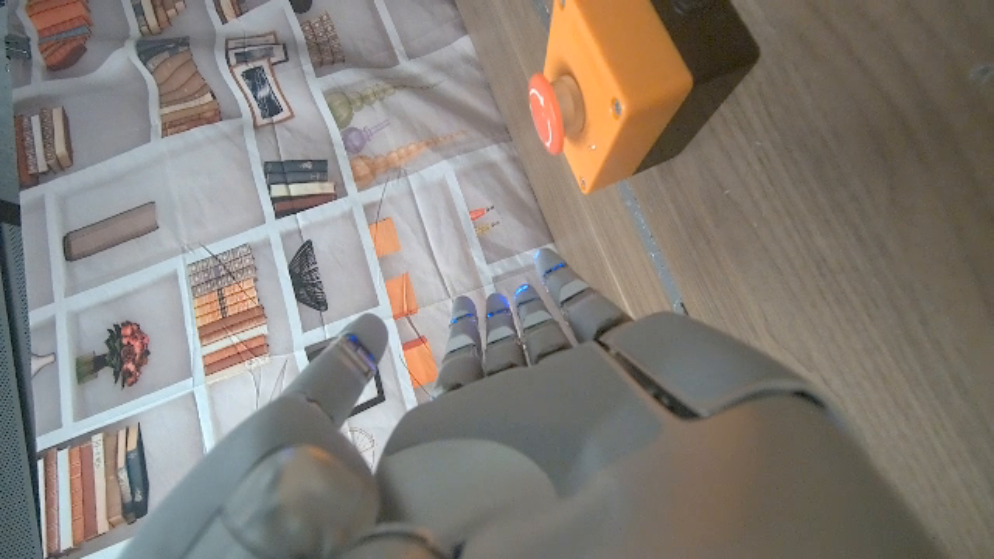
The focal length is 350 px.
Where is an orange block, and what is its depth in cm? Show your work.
Pixel: (420, 357)
Opposite edges: (413, 340), (427, 382)
Size in the image = √((427 - 413)² + (382 - 340)²) = 44 px
True size ≈ 6.2 cm
Depth = focal length × true size / size in the image = 350 × 6.2 / 44 = 49.3 cm
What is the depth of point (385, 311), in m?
0.533
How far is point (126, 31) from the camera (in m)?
0.670
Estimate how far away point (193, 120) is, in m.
0.620
